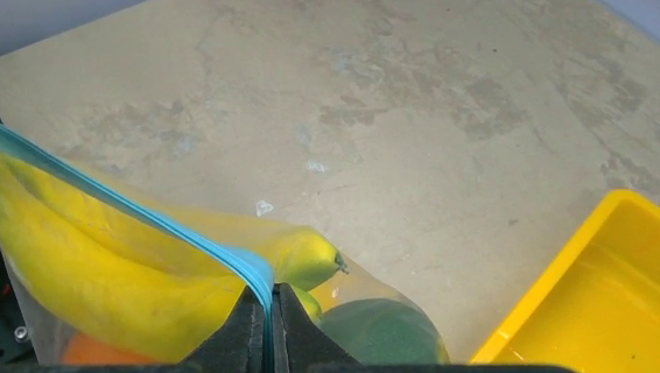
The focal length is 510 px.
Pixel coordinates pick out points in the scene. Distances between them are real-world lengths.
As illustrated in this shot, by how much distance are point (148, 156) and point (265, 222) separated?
0.460 feet

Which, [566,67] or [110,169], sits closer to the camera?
[110,169]

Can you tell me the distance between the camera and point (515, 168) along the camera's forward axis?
20.75 inches

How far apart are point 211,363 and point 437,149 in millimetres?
473

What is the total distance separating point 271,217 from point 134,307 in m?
0.29

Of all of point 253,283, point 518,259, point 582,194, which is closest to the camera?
point 253,283

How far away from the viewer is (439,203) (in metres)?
0.50

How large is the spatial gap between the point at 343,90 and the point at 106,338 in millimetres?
423

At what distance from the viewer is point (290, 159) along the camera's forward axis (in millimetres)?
507

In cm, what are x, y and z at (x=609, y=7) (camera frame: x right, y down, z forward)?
(35.1, -22.7, 68.6)

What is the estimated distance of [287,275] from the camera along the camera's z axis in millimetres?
169

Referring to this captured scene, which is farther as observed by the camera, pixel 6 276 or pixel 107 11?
pixel 107 11

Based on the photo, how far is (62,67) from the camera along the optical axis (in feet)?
1.79

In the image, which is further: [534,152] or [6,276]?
[534,152]

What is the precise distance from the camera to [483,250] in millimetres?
472

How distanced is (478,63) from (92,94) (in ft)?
1.43

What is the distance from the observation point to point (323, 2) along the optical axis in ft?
2.11

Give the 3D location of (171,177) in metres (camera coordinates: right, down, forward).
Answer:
(-0.155, -0.009, 0.482)

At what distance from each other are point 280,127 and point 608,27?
43.6 centimetres

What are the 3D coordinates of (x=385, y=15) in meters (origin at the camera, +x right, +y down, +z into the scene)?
(0.066, -0.210, 0.639)

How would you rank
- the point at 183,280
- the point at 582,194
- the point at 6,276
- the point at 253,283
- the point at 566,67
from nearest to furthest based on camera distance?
the point at 253,283, the point at 183,280, the point at 6,276, the point at 582,194, the point at 566,67

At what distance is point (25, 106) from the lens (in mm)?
512

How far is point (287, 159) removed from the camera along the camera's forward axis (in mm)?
507
